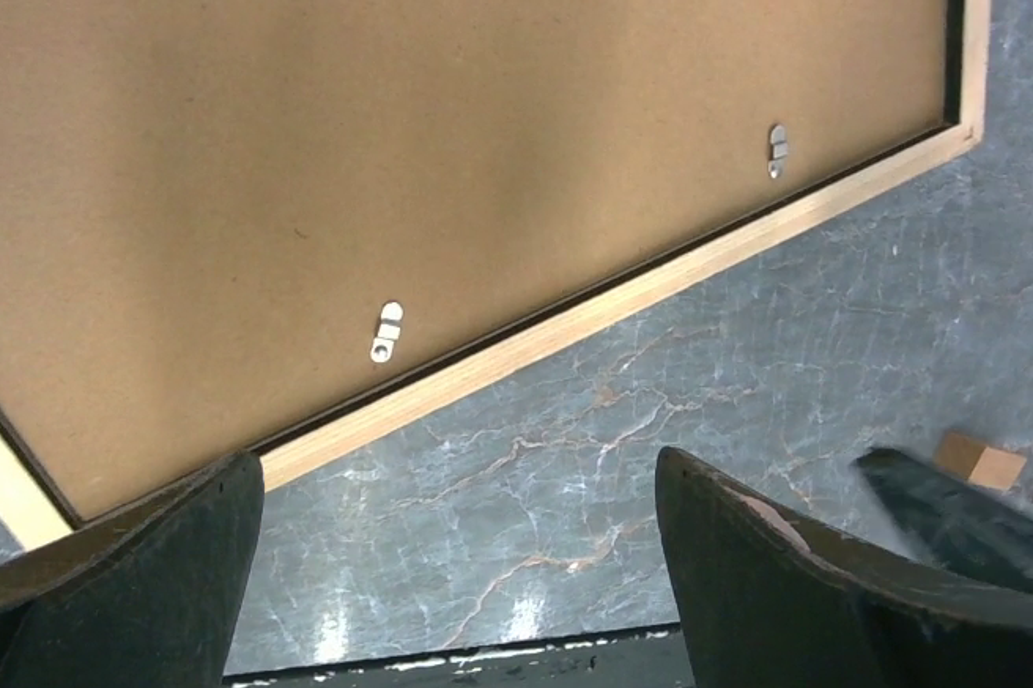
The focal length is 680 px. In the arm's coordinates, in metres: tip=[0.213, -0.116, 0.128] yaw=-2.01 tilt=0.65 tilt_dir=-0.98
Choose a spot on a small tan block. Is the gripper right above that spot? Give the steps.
Small tan block: pixel (980, 463)
Where the gripper would land: (345, 340)
Offset right in the picture: about 0.381 m
Offset up in the picture: about -0.118 m
Picture right, in the arm's axes = (cos(yaw), sin(yaw)) = (cos(-2.01), sin(-2.01)) = (-0.425, -0.905)
Picture up, in the arm's axes = (-sin(yaw), cos(yaw)) = (0.905, -0.425)
Move = offset right * picture right + offset up * picture up = 0.381 * (-0.425, -0.905) + (-0.118) * (0.905, -0.425) = (-0.269, -0.295) m
Goal = tip + move = (0.213, -0.116) + (-0.269, -0.295) = (-0.056, -0.411) m
Length of the move = sqrt((-0.269)^2 + (-0.295)^2) = 0.399 m
Lined up (within 0.02 m)? 0.399 >= 0.02, so no
